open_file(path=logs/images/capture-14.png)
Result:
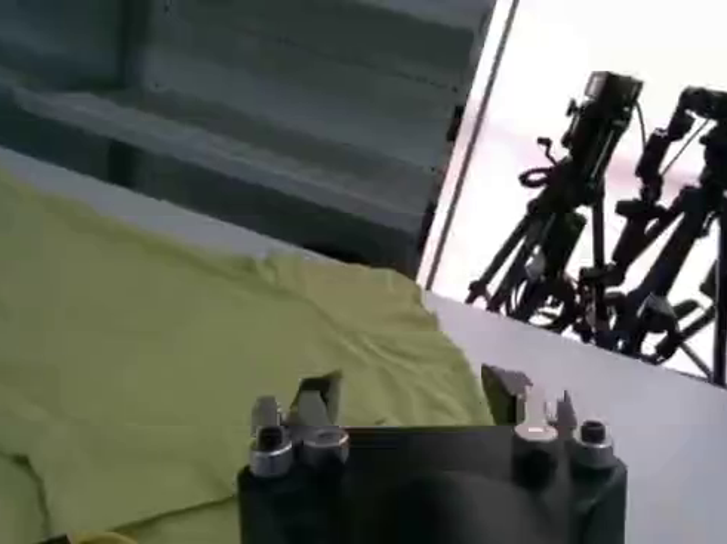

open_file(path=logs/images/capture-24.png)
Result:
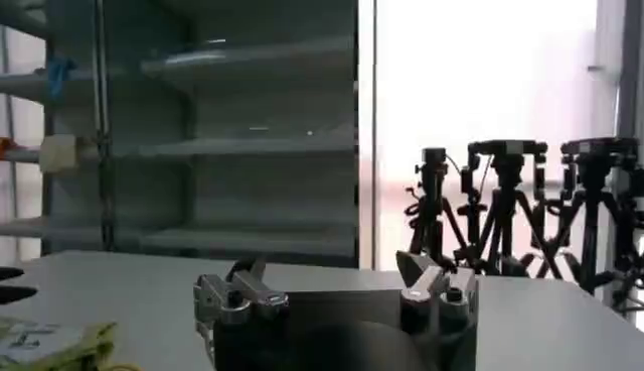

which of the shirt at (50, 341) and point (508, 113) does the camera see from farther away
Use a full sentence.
Looking at the shirt at (50, 341) and point (508, 113), the one further back is point (508, 113).
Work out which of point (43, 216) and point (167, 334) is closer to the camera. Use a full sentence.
For point (43, 216) versus point (167, 334), closer to the camera is point (167, 334).
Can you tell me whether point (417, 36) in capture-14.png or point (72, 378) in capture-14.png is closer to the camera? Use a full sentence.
In the comparison between point (417, 36) in capture-14.png and point (72, 378) in capture-14.png, the closer to the camera is point (72, 378) in capture-14.png.
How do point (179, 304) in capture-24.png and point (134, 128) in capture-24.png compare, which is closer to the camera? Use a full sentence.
Comparing point (179, 304) in capture-24.png with point (134, 128) in capture-24.png, the nearer to the camera is point (179, 304) in capture-24.png.
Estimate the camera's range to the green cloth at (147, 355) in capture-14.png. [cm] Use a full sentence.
In camera coordinates, the green cloth at (147, 355) in capture-14.png has a depth of 32.1 cm.
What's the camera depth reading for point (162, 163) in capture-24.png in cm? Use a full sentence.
The distance from the camera to point (162, 163) in capture-24.png is 150.7 cm.
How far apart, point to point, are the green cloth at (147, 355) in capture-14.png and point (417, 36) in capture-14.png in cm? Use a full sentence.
The segment joining the green cloth at (147, 355) in capture-14.png and point (417, 36) in capture-14.png has a length of 104.7 cm.
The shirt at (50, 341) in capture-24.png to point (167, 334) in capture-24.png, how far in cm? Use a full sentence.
Between the shirt at (50, 341) in capture-24.png and point (167, 334) in capture-24.png, the distance is 13.4 cm.
